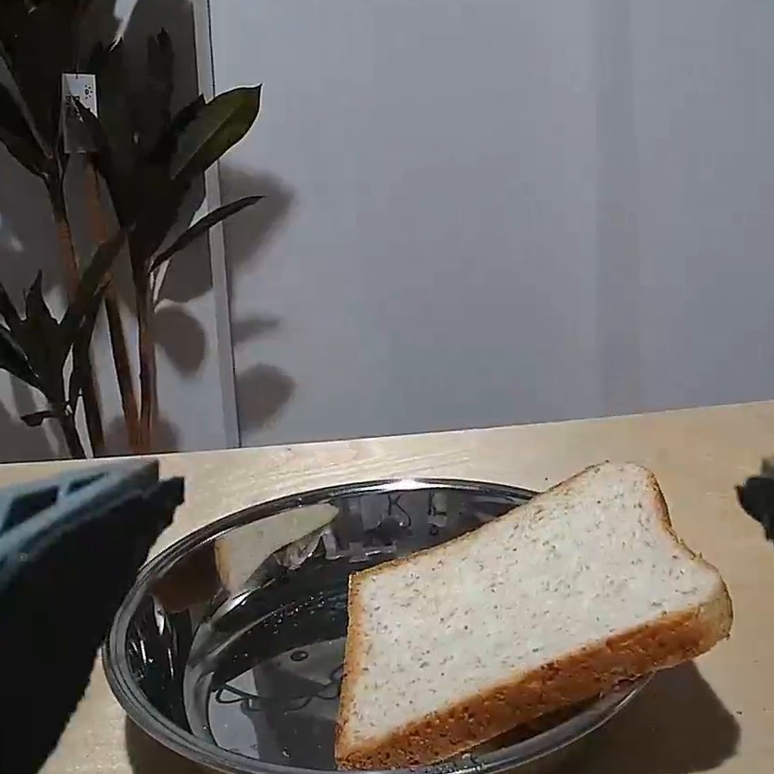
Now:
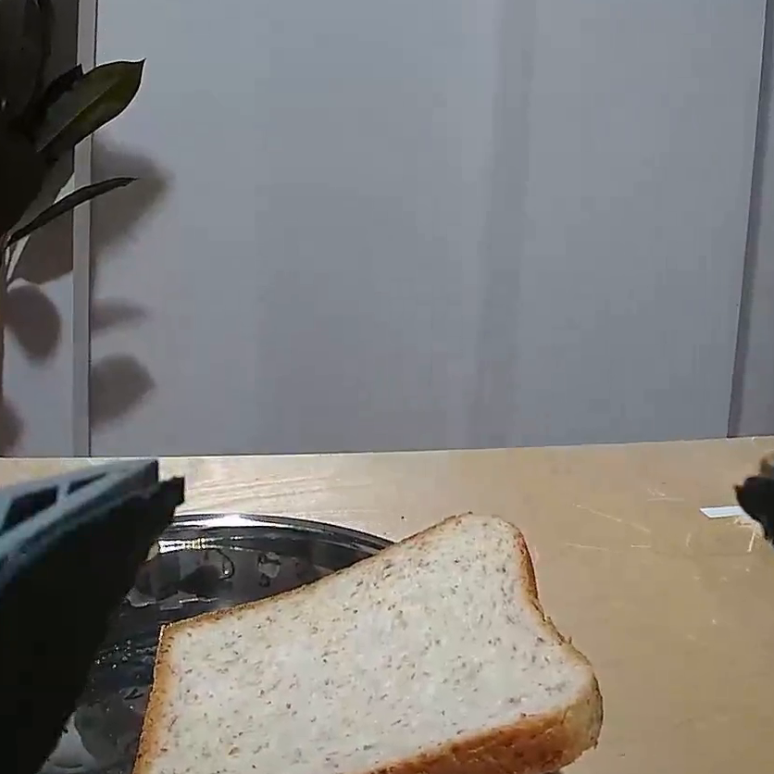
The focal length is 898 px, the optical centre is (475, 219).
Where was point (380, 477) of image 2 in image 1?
[524, 444]
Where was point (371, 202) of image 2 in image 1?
[485, 198]
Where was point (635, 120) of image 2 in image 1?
[738, 93]
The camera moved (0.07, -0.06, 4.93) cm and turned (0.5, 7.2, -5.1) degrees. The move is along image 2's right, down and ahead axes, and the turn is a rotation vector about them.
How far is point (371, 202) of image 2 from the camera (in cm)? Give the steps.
Match in image 1: (485, 198)
Lens distortion: small
With the camera's turn undone = (485, 198) rotated by (-0.5, -7.2, 5.1) degrees = (373, 202)
Parallax in x = 373 - 371 = 2 px, too small to triangulate
Estimated depth ≈ 182.0 cm
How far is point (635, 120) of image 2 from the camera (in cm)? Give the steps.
Match in image 1: (738, 93)
Lens distortion: small
With the camera's turn undone = (738, 93) rotated by (-0.5, -7.2, 5.1) degrees = (629, 123)
Parallax in x = 629 - 635 = -6 px, too small to triangulate
Estimated depth ≈ 173.9 cm
